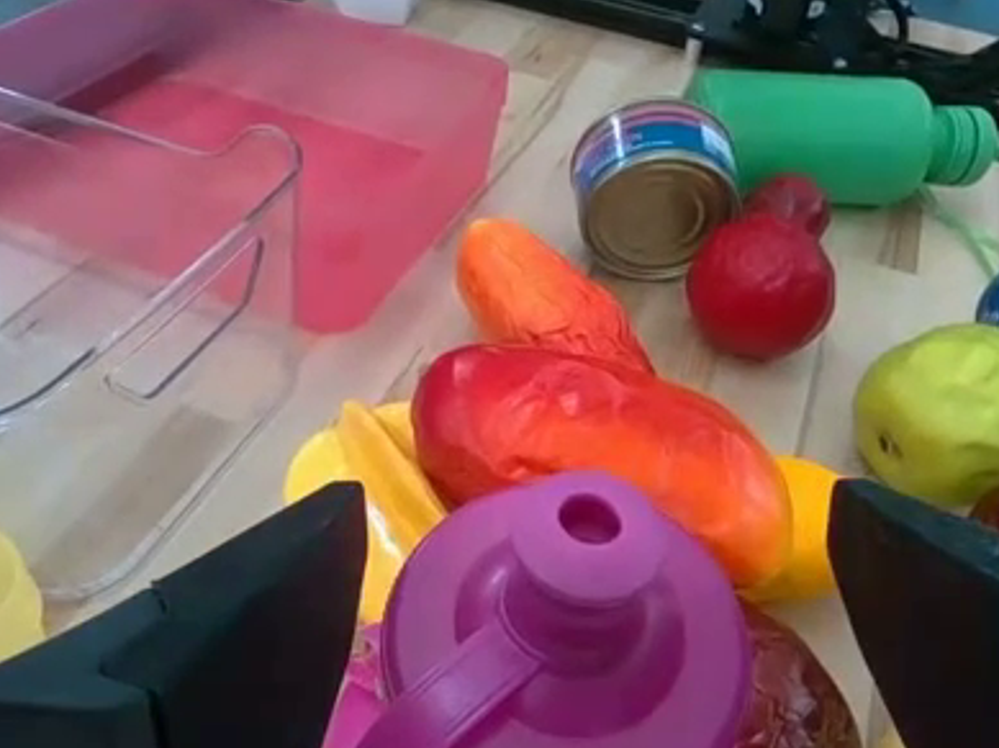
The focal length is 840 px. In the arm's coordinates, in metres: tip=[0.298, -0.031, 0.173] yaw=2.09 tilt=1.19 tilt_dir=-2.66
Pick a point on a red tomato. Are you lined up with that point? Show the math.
Red tomato: pixel (761, 273)
Where the gripper would land if it went straight down: below the picture
Gap right in the picture ≈ 0.101 m
Gap up in the picture ≈ 0.235 m
Picture right, in the arm's axes = (cos(yaw), sin(yaw)) = (cos(2.09), sin(2.09)) = (-0.496, 0.868)
Picture up, in the arm's axes = (-sin(yaw), cos(yaw)) = (-0.868, -0.496)
Move = gap right * picture right + gap up * picture up = 0.101 * (-0.496, 0.868) + 0.235 * (-0.868, -0.496) = (-0.254, -0.029) m
New position = tip + move = (0.298, -0.031) + (-0.254, -0.029) = (0.044, -0.060) m
Length of the move = sqrt((-0.254)^2 + (-0.029)^2) = 0.256 m
Lined up (within 0.02 m)? 0.256 >= 0.02, so no
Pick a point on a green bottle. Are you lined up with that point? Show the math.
Green bottle: pixel (856, 132)
Where the gripper would land if it went straight down: below the picture
Gap right in the picture ≈ 0.178 m
Gap up in the picture ≈ 0.364 m
Picture right, in the arm's axes = (cos(yaw), sin(yaw)) = (cos(2.09), sin(2.09)) = (-0.496, 0.868)
Picture up, in the arm's axes = (-sin(yaw), cos(yaw)) = (-0.868, -0.496)
Move = gap right * picture right + gap up * picture up = 0.178 * (-0.496, 0.868) + 0.364 * (-0.868, -0.496) = (-0.404, -0.026) m
New position = tip + move = (0.298, -0.031) + (-0.404, -0.026) = (-0.106, -0.057) m
Length of the move = sqrt((-0.404)^2 + (-0.026)^2) = 0.405 m
Lined up (within 0.02 m)? 0.405 >= 0.02, so no
